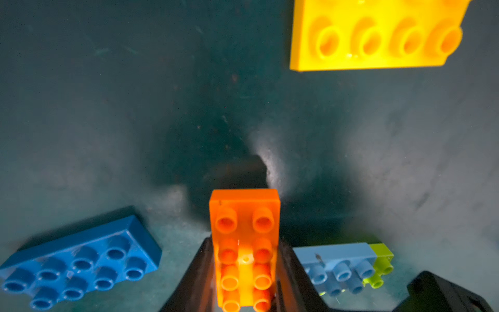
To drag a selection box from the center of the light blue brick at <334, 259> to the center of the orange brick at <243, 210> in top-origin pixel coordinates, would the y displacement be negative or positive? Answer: negative
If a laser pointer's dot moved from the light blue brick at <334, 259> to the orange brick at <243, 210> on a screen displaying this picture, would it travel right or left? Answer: left
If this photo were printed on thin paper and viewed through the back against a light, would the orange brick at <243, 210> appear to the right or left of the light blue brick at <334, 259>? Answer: right
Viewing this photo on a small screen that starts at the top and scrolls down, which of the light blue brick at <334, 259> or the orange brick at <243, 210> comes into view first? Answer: the orange brick
